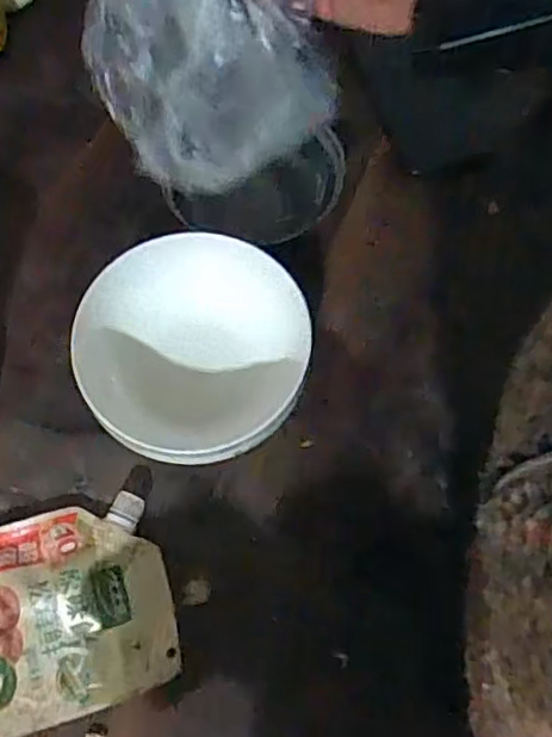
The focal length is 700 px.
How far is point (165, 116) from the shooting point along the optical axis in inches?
15.20

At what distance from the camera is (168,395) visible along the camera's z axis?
50.2cm

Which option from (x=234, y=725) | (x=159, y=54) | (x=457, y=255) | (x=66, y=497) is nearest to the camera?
(x=159, y=54)

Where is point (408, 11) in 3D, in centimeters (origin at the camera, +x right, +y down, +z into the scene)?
(6.5, -17.8, 35.2)

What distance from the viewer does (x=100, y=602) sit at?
1.451 ft

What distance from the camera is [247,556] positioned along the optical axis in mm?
469

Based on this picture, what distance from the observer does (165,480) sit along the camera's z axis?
478 millimetres

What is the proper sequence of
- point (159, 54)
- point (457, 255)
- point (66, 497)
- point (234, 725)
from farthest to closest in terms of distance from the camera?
1. point (457, 255)
2. point (66, 497)
3. point (234, 725)
4. point (159, 54)

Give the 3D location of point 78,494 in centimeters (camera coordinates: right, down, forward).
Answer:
(-13.8, 8.7, 47.9)

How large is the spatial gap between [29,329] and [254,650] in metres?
0.294

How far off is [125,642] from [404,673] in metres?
0.171

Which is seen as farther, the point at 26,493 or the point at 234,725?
the point at 26,493

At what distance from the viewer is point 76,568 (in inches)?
17.64

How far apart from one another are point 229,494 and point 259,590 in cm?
6.6

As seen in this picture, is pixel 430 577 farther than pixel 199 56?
Yes

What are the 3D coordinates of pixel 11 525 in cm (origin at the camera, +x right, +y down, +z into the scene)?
(-18.0, 10.6, 46.4)

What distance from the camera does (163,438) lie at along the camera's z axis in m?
0.489

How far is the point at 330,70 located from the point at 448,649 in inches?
13.50

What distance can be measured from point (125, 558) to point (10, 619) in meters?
0.082

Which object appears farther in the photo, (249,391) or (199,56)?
(249,391)

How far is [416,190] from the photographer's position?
0.594 meters

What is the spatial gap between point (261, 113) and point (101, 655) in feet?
1.103

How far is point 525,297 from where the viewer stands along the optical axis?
0.570 meters
